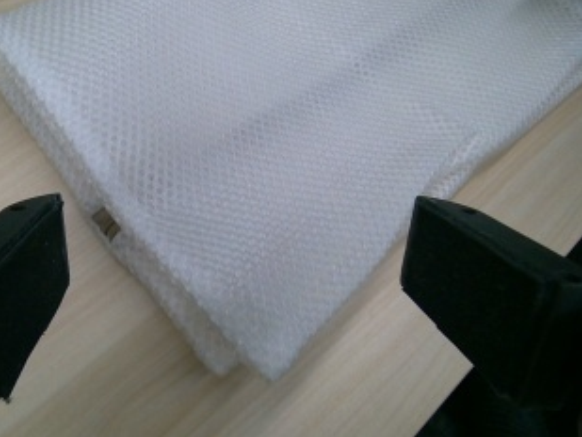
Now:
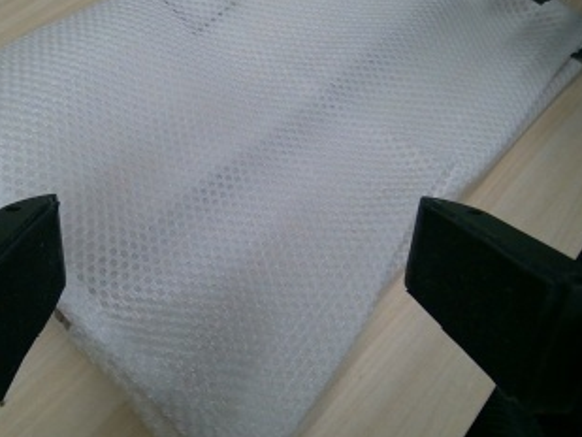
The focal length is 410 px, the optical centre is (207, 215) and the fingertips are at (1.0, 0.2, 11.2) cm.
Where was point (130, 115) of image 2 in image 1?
[183, 59]
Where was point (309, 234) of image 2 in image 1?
[336, 178]
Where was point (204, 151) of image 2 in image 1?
[245, 99]
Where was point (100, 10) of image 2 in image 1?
out of view
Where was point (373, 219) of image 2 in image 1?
[397, 171]
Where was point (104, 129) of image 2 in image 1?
[159, 67]
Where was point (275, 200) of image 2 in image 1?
[307, 147]
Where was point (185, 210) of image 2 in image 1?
[226, 146]
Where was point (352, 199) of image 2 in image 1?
[378, 153]
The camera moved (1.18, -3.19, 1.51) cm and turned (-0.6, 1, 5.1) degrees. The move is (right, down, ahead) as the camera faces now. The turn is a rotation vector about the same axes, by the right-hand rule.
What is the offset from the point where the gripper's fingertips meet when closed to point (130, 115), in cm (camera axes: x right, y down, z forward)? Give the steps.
In image 1: (183, 59)
Lens distortion: small
Corrected for the turn = (183, 59) rotated by (0.6, -1, -5.1) degrees = (162, 57)
Shift in y = 57 - 115 = -58 px
Pixels from centre = 57 - 215 = -158 px
Depth = (focal length * move down - pixels from centre * move ahead) / shift = (410 * (-3.19) - (-158) * 1.51) / (-58) = (-1307.9 - (-238.58)) / (-58) = -1069.32 / (-58) = 18.4 cm
Right of the camera = (x - centre x) * depth / focal length = (130 - 207) * 18.4 / 410 = -3.5 cm
Down from the camera = (y - centre y) * depth / focal length = (115 - 215) * 18.4 / 410 = -4.5 cm
Offset = (right, down, depth) - fingertips = (-3.5, -4.5, 18.4) - (1.0, 0.2, 11.2) = (-4.5, -4.7, 7.2) cm
Between the fingers? no
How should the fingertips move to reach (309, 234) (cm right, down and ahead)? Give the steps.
In image 1: (336, 178)
Lens distortion: small
Corrected for the turn = (336, 178) rotated by (0.6, -1, -5.1) degrees = (324, 163)
Shift in y = 163 - 234 = -71 px
Pixels from centre = 163 - 215 = -52 px
Depth = (focal length * move down - pixels from centre * move ahead) / shift = (410 * (-3.19) - (-52) * 1.51) / (-71) = (-1307.9 - (-78.52)) / (-71) = -1229.38 / (-71) = 17.3 cm
Right of the camera = (x - centre x) * depth / focal length = (309 - 207) * 17.3 / 410 = 4.3 cm
Down from the camera = (y - centre y) * depth / focal length = (234 - 215) * 17.3 / 410 = 0.8 cm
Offset = (right, down, depth) - fingertips = (4.3, 0.8, 17.3) - (1.0, 0.2, 11.2) = (3.3, 0.6, 6.1) cm
Between the fingers? no
